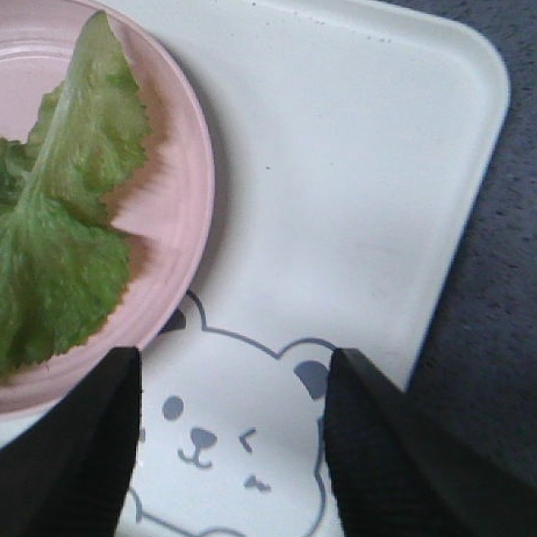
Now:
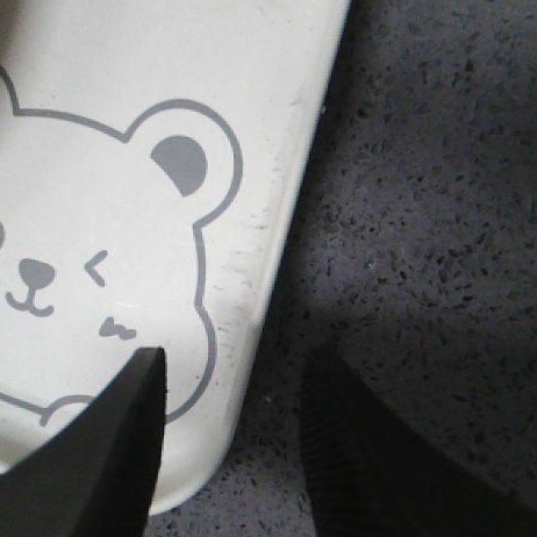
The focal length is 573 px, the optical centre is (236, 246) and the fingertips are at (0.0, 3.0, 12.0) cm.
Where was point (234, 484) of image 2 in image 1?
out of view
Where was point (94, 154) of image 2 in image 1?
[255, 363]
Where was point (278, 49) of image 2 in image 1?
[383, 319]
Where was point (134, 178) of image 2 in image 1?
[280, 383]
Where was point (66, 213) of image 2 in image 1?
[230, 399]
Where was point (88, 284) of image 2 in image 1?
[240, 450]
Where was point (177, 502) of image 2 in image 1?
out of view
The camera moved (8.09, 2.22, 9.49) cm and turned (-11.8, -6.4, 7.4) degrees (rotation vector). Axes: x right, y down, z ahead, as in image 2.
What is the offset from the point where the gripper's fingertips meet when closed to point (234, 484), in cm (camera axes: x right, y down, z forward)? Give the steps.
Match in image 1: out of view, so can't triangulate
Depth ≈ 15.5 cm
Right of the camera = (x - centre x) × depth / focal length = (234 - 236) × 15.5 / 573 = -0.1 cm
Down from the camera = (y - centre y) × depth / focal length = (484 - 246) × 15.5 / 573 = 6.4 cm
Offset = (right, down, depth) - fingertips = (-0.1, 6.4, 15.5) - (0.0, 3.0, 12.0) = (-0.1, 3.4, 3.5) cm
Between the fingers? no
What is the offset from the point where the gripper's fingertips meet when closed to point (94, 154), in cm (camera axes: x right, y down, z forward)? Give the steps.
Match in image 1: (255, 363)
Lens distortion: small
Corrected for the turn = (255, 363) rotated by (11.8, 6.4, -7.4) degrees = (326, 237)
Shift in x = 326 - 94 = 232 px
Pixels from centre = 326 - 236 = 90 px
Depth = (focal length × move right - pixels from centre × move ahead) / shift = (573 × 8.09 - 90 × 9.49) / 232 = (4635.57 - 854.1) / 232 = 3781.47 / 232 = 16.3 cm
Right of the camera = (x - centre x) × depth / focal length = (94 - 236) × 16.3 / 573 = -4.0 cm
Down from the camera = (y - centre y) × depth / focal length = (154 - 246) × 16.3 / 573 = -2.6 cm
Offset = (right, down, depth) - fingertips = (-4.0, -2.6, 16.3) - (0.0, 3.0, 12.0) = (-4.0, -5.6, 4.3) cm
Between the fingers? no
